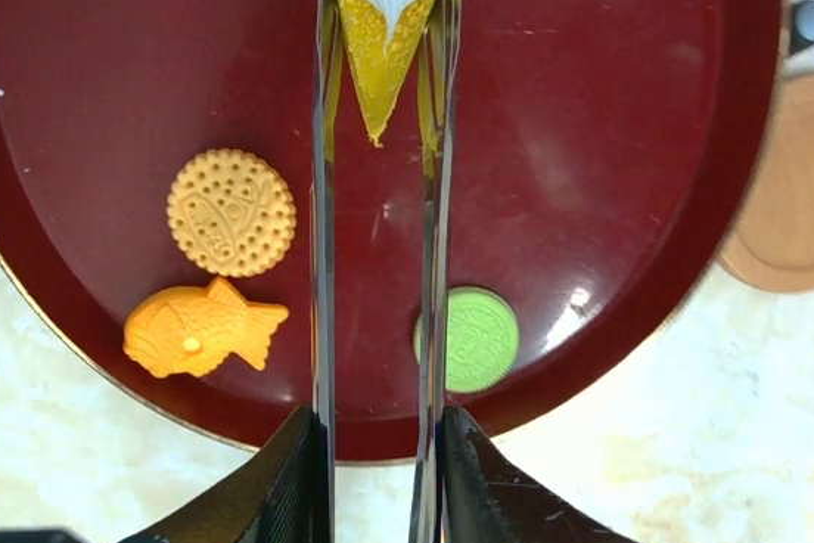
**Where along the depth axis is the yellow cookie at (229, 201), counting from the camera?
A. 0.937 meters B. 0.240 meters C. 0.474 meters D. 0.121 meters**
B

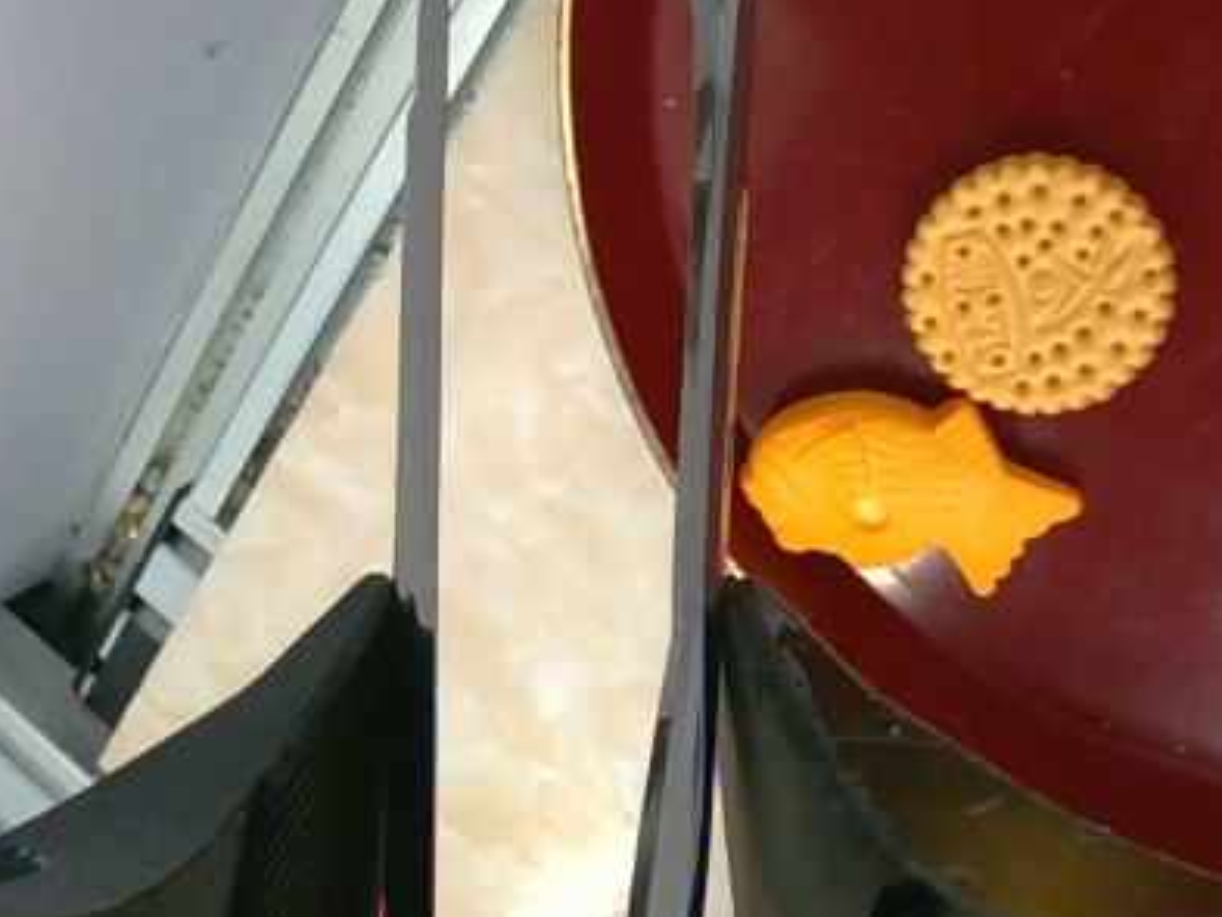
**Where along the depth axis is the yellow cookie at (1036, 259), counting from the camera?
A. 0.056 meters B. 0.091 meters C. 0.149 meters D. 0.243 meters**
D

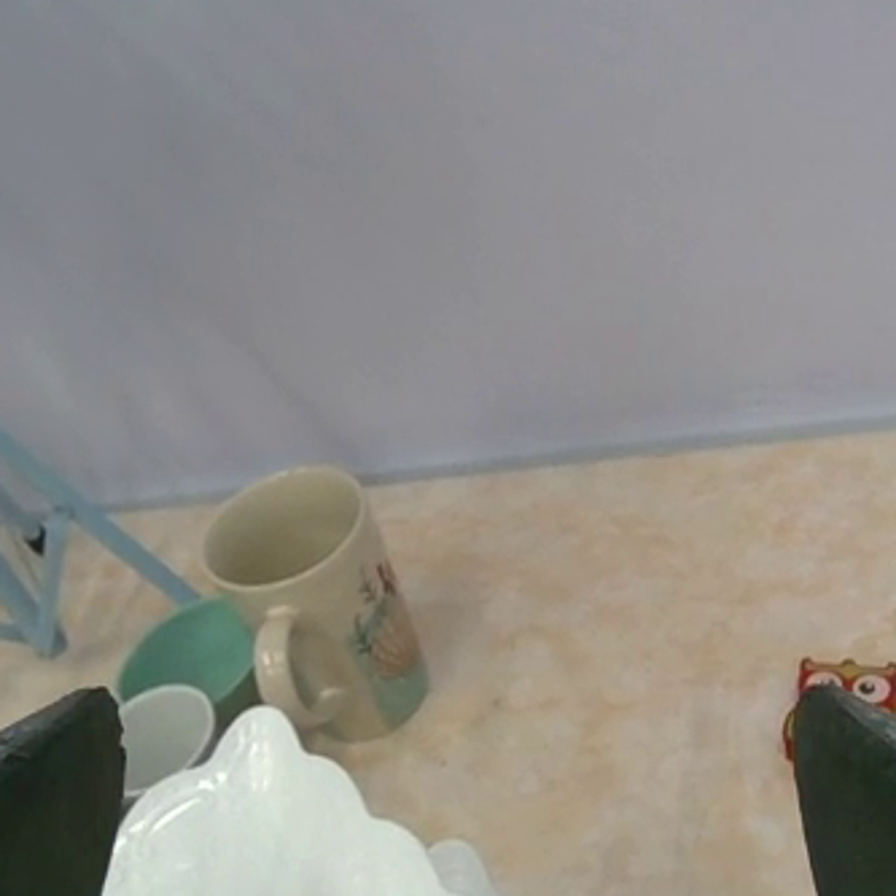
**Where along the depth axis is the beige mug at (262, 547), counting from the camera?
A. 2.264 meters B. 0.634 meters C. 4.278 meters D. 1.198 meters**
B

